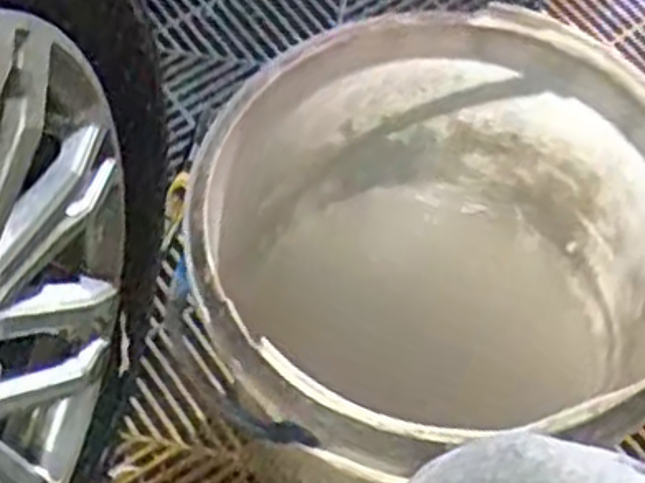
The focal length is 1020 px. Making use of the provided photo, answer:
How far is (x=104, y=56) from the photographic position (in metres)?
0.610

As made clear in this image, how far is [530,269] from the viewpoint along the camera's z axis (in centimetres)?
77.3

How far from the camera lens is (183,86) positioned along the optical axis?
3.405 ft

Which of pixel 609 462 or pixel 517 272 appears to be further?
pixel 517 272

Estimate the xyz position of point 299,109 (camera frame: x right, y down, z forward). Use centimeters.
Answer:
(-1.6, -8.6, 68.0)

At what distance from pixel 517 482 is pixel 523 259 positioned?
1.232 feet

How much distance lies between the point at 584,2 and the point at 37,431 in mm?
693

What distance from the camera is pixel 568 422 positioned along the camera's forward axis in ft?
1.660

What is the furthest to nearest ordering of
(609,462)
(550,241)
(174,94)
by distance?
1. (174,94)
2. (550,241)
3. (609,462)

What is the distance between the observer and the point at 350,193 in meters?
0.779

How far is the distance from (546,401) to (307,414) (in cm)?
36.7

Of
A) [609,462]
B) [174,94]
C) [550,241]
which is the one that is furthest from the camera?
[174,94]

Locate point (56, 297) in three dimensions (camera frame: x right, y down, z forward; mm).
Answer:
(-171, 36, 650)

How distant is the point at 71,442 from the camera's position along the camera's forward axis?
726mm

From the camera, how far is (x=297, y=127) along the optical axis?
695 millimetres

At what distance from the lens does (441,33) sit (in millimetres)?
655

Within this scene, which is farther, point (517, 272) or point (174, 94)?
point (174, 94)

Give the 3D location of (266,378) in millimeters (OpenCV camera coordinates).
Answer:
(-29, 71, 526)

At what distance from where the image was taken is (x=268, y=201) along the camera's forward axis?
29.48 inches

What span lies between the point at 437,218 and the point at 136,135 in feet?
0.782

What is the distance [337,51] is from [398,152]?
135mm

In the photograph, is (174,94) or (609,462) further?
(174,94)

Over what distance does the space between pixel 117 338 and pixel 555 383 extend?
349mm
